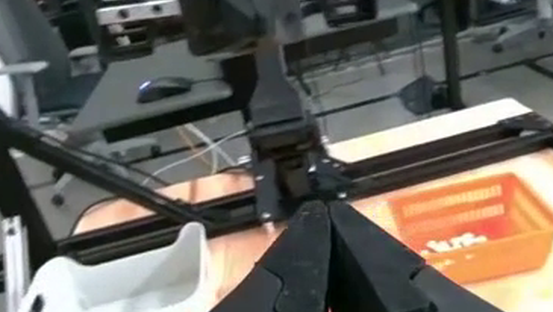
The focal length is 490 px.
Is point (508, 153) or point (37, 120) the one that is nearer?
point (508, 153)

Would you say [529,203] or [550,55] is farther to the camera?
[550,55]

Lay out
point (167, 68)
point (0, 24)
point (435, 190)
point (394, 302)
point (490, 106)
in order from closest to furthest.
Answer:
point (394, 302)
point (435, 190)
point (490, 106)
point (167, 68)
point (0, 24)

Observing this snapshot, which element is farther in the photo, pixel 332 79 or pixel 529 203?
pixel 332 79

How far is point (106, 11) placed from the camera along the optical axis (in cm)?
29.0

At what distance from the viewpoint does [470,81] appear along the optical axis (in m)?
3.022

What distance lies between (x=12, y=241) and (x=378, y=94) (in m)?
2.721

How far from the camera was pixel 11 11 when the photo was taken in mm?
2617

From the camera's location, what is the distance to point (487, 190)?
0.570m

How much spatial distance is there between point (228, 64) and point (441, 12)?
1860 mm

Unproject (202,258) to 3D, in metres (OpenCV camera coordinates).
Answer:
(-0.078, 0.107, 0.521)

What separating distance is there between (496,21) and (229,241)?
3472 mm

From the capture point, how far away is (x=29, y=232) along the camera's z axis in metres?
0.646

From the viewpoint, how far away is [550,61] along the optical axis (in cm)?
298.6

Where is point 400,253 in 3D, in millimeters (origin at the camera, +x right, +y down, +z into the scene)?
(20, 15, 78)

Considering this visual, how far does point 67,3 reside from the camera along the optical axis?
338.4 cm

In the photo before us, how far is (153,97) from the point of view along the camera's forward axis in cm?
107.8

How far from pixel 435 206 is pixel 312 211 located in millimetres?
510

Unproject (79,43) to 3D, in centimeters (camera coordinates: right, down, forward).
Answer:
(-138.1, -79.3, 342.6)

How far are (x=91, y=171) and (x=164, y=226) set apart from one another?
136 mm

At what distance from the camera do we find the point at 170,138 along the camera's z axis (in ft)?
10.365

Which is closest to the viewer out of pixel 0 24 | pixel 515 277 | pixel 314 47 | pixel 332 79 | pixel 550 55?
pixel 515 277

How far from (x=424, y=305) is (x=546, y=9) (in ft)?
12.171
